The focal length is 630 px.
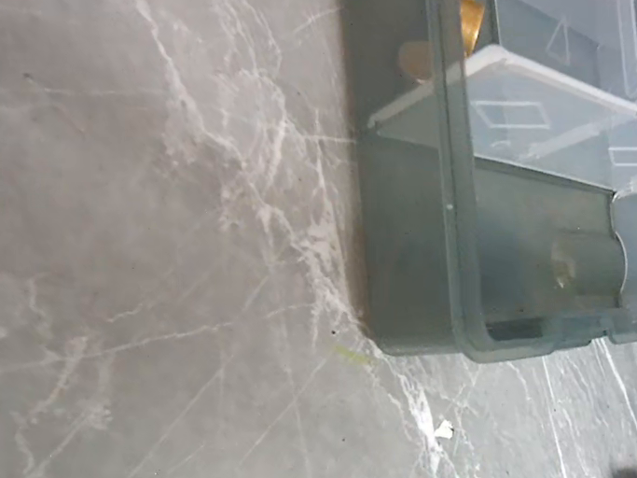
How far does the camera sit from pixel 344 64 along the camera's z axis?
203 mm

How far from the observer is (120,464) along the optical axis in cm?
14.7

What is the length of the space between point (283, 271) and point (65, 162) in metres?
0.054

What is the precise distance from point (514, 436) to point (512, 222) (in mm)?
76

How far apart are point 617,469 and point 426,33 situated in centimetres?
19.6

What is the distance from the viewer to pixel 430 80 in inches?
6.30

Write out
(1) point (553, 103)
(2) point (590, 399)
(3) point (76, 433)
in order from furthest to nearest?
(2) point (590, 399) > (1) point (553, 103) > (3) point (76, 433)

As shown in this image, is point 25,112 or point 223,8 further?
point 223,8

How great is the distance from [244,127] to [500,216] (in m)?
0.100

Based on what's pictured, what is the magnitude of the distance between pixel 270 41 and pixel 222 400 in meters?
0.093

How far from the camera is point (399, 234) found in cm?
17.1

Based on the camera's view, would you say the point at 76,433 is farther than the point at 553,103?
No

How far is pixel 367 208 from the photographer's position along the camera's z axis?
187 millimetres

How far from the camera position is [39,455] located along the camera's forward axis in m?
0.140

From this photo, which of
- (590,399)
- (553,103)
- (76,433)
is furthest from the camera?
(590,399)

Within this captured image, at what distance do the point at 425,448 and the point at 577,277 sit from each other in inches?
4.17

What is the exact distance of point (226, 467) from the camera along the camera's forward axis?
0.522 ft

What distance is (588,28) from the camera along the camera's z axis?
0.677 ft

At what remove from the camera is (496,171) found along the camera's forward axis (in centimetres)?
23.2

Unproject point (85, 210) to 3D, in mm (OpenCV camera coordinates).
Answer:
(-48, -4, 156)

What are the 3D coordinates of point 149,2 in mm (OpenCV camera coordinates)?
(-37, -51, 174)

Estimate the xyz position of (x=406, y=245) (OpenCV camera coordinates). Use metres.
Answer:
(0.024, 0.002, 0.168)
